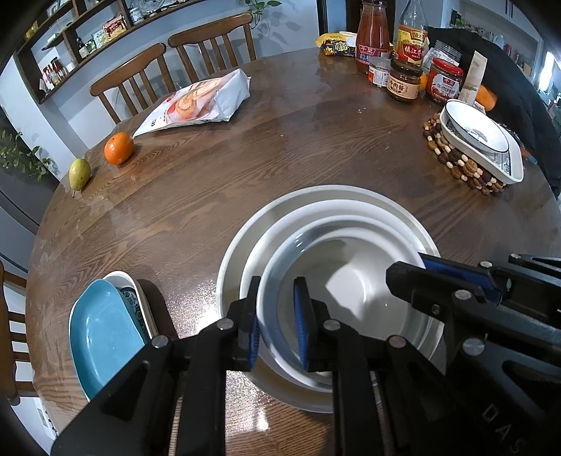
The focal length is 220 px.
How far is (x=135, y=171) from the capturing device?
11.08 inches

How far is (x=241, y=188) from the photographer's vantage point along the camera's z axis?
229mm

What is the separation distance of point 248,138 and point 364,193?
19.5 centimetres

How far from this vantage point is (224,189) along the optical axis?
0.231 meters

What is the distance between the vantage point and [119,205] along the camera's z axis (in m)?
0.251

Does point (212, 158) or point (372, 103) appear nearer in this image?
point (212, 158)

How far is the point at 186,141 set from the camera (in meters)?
0.293

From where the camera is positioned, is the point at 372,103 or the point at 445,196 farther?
the point at 372,103

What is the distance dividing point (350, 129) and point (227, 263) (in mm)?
240

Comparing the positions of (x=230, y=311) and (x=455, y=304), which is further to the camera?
(x=230, y=311)

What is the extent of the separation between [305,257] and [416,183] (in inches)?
6.91

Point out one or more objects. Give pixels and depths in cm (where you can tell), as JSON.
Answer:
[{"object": "blue dish", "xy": [102, 330]}, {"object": "grey-rimmed white bowl", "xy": [351, 281], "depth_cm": 13.1}]

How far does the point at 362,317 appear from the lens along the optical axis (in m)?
0.122

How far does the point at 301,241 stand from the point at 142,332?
151 mm

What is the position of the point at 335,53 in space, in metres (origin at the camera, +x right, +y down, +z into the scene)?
(0.138, -0.455, 0.407)

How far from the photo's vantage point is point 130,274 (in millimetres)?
196

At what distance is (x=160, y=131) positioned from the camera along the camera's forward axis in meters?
0.325

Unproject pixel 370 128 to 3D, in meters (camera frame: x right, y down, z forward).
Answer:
(0.121, -0.140, 0.256)
